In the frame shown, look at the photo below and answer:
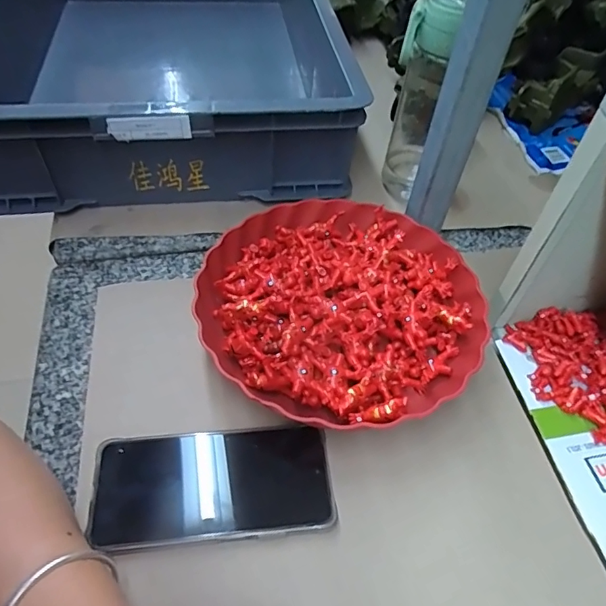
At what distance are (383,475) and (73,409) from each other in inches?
9.73

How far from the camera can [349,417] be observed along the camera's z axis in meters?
0.353

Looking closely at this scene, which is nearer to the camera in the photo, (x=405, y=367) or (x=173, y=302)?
(x=405, y=367)

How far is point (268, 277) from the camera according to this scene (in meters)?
0.406

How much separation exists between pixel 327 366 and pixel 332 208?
18.1 centimetres

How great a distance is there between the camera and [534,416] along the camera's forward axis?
1.311 ft

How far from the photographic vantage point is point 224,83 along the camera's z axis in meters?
0.929

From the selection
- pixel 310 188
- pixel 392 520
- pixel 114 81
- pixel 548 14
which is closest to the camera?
pixel 392 520

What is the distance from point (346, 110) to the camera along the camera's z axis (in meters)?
0.485

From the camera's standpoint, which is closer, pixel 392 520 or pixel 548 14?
pixel 392 520

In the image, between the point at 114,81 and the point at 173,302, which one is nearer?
the point at 173,302

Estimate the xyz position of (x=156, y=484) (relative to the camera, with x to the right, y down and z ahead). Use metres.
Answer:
(-0.104, 0.129, 0.352)

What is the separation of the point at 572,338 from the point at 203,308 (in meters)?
0.325

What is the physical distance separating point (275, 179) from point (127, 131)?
15.9 centimetres

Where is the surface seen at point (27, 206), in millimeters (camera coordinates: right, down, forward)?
(-280, -99, 504)

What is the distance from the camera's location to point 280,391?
1.288ft

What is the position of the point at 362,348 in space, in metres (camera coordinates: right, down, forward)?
(0.048, 0.036, 0.401)

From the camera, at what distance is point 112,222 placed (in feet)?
1.733

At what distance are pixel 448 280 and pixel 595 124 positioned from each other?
182 millimetres

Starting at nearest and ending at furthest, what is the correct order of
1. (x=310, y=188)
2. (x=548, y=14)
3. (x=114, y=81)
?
(x=310, y=188)
(x=548, y=14)
(x=114, y=81)

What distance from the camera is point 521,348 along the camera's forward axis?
43.8 centimetres

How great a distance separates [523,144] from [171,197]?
1.576ft

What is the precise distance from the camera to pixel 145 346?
0.469 meters
